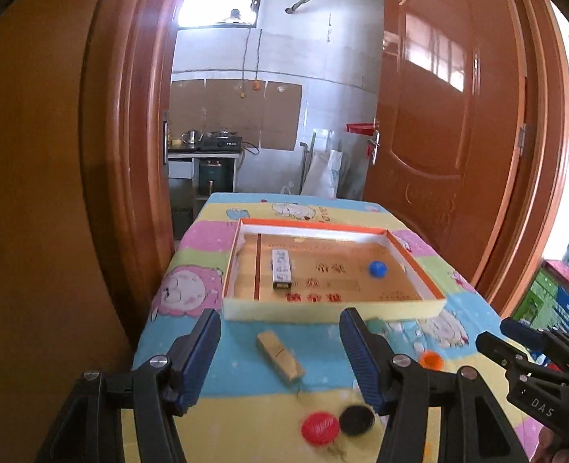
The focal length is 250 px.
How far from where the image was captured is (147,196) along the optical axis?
279 mm

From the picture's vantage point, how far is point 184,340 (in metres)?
0.083

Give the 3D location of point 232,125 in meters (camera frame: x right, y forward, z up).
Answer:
(-0.473, 2.081, 0.987)

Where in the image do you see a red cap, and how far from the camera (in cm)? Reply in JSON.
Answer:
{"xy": [320, 429], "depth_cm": 14.0}

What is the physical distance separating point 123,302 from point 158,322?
0.086 m

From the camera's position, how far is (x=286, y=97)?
204.6cm

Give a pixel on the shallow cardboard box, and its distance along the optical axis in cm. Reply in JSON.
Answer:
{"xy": [416, 270], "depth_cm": 36.2}

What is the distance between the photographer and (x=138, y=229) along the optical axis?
0.866 feet

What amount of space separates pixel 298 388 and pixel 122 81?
1.143 feet

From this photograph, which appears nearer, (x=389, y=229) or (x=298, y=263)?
(x=298, y=263)

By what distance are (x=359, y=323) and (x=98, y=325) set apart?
215 mm

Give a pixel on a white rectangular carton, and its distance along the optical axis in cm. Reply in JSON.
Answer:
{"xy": [282, 270], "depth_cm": 33.7}

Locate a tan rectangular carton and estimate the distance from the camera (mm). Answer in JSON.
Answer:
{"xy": [280, 355], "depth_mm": 205}

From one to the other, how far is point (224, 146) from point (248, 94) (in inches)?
28.47

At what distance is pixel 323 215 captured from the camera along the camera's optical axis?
1.999 feet

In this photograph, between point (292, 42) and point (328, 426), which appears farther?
point (292, 42)

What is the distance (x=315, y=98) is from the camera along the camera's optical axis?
2083 mm

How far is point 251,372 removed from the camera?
19.8cm

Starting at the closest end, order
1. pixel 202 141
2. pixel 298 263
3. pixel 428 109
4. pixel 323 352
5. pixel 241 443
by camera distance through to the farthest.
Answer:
pixel 241 443
pixel 323 352
pixel 298 263
pixel 428 109
pixel 202 141

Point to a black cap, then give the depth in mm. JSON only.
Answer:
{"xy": [358, 420], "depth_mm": 148}

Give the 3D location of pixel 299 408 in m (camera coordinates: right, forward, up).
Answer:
(0.014, 0.169, -0.150)

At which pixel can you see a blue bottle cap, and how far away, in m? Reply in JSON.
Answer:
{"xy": [377, 268], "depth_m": 0.365}

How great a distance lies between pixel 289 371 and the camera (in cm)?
19.0
